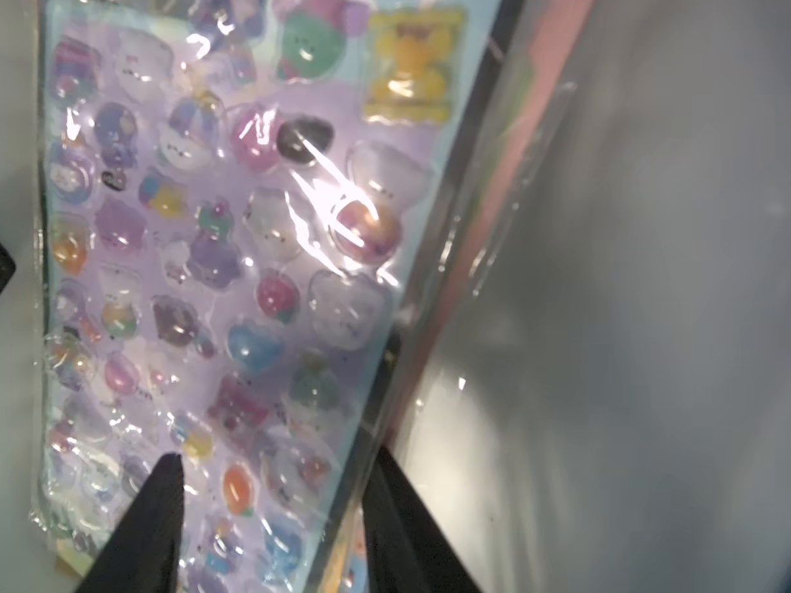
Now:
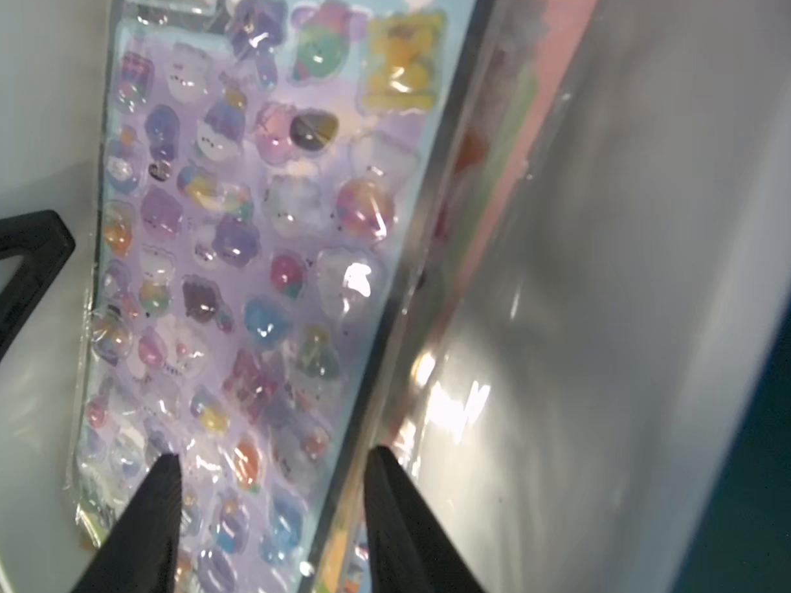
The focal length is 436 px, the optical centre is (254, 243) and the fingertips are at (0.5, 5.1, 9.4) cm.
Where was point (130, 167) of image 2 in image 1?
[78, 176]
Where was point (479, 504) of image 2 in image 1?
[470, 522]
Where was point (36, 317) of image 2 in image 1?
out of view
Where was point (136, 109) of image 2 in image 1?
[81, 107]
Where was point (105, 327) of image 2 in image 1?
[62, 352]
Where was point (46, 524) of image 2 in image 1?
[14, 551]
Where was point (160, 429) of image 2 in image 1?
[136, 455]
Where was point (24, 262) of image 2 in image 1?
out of view
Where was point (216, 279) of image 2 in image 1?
[192, 301]
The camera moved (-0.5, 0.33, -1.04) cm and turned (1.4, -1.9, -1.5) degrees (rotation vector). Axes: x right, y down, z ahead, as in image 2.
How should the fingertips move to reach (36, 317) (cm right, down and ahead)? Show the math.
Match in image 1: out of view, so can't triangulate
Depth ~ 14.9 cm
Right of the camera = (x - centre x) * depth / focal length = (36 - 254) * 14.9 / 436 = -7.5 cm
Down from the camera = (y - centre y) * depth / focal length = (317 - 243) * 14.9 / 436 = 2.5 cm
Offset = (right, down, depth) - fingertips = (-7.5, 2.5, 14.9) - (0.5, 5.1, 9.4) = (-8.0, -2.6, 5.5) cm
Between the fingers? no
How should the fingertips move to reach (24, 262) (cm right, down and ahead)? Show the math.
Match in image 1: out of view, so can't triangulate
Depth ~ 13.6 cm
Right of the camera = (x - centre x) * depth / focal length = (24 - 254) * 13.6 / 436 = -7.2 cm
Down from the camera = (y - centre y) * depth / focal length = (262 - 243) * 13.6 / 436 = 0.6 cm
Offset = (right, down, depth) - fingertips = (-7.2, 0.6, 13.6) - (0.5, 5.1, 9.4) = (-7.7, -4.5, 4.2) cm
Between the fingers? no
